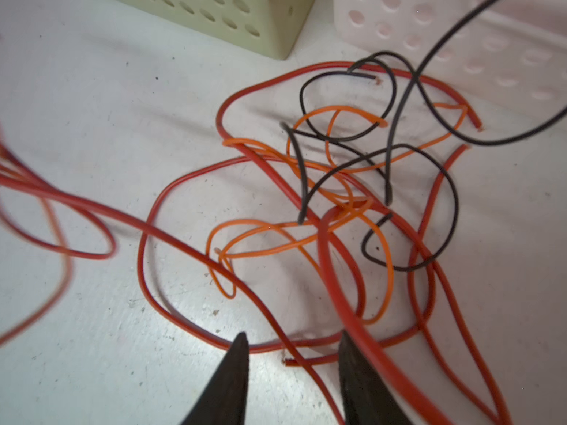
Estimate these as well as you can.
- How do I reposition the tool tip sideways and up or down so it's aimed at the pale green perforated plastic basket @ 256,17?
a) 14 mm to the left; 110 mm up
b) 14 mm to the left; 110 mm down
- a)
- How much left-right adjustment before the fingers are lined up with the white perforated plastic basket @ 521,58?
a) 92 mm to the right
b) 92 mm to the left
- a)
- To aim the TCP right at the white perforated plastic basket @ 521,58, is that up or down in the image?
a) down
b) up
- b)
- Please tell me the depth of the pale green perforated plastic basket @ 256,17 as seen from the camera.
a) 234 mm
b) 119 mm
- b)
